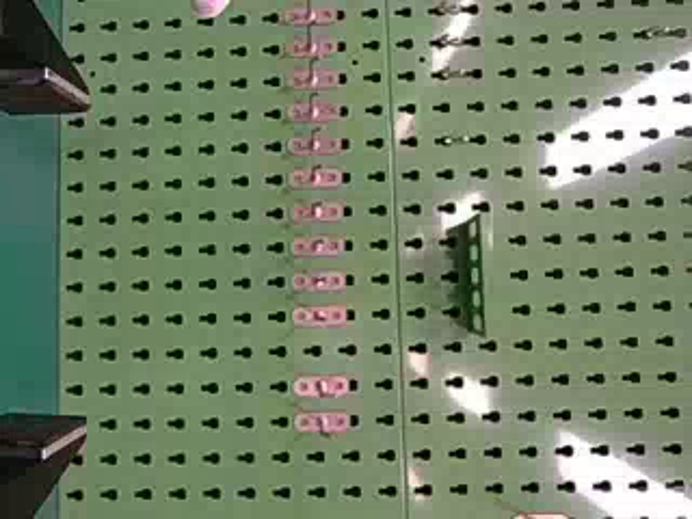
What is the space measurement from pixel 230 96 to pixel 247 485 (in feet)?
1.864

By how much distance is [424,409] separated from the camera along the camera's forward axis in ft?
2.196

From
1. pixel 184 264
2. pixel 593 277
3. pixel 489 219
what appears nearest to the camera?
pixel 489 219

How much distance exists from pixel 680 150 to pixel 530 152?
0.704 ft

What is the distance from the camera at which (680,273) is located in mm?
704

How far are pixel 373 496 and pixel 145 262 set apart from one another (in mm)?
467

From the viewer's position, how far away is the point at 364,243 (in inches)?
26.87

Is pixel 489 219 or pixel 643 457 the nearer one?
pixel 489 219

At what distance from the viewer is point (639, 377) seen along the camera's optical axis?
2.293 feet

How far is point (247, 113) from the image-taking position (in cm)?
69.1

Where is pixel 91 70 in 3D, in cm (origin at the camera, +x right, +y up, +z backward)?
(-38.7, 28.9, -67.8)

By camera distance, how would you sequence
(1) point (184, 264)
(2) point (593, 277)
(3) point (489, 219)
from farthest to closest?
(2) point (593, 277), (1) point (184, 264), (3) point (489, 219)

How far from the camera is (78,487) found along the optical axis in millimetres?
637

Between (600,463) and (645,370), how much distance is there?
0.146m

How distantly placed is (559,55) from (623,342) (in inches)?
17.04

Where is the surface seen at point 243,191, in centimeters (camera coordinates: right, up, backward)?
(-15.2, 10.0, -67.7)

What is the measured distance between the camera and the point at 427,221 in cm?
68.9

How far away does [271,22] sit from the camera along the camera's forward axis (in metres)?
0.717

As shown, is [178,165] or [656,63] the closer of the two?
[178,165]

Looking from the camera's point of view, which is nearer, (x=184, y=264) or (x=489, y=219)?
(x=489, y=219)

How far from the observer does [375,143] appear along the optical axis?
70.8 centimetres

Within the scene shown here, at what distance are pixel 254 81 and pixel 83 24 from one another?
11.16 inches

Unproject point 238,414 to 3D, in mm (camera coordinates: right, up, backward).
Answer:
(-154, -222, -655)
